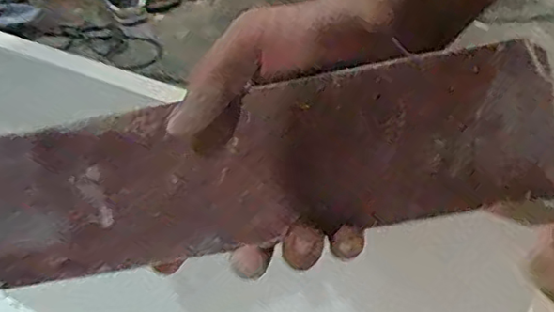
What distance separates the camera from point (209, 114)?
10.58 inches

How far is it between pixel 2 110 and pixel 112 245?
78.7 cm

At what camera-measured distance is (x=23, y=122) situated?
102.3cm

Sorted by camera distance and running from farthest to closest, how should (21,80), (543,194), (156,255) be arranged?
(21,80) → (156,255) → (543,194)

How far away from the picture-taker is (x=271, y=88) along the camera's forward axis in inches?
11.06

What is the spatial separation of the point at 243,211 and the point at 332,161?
4.9 cm

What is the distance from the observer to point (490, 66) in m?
0.264

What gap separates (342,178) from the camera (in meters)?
0.283

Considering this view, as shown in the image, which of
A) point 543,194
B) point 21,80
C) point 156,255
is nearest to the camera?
point 543,194

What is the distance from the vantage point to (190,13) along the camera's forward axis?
5.492 ft

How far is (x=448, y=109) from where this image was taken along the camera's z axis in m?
0.271

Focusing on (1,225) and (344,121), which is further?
(1,225)

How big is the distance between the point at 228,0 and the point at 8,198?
4.885ft

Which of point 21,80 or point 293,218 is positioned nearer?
point 293,218

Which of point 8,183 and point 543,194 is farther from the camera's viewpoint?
point 8,183

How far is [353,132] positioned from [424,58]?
0.047 m

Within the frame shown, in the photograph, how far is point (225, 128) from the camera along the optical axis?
28.6 centimetres

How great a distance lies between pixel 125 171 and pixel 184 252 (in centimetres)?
4.8

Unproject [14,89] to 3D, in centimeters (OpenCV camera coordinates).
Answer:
(-39.1, -9.9, 94.9)

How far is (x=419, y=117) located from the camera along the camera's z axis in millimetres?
273

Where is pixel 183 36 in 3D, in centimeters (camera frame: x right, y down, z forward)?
(-25.4, -32.9, 169.8)

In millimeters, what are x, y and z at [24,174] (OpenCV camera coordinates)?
(-120, 9, 302)
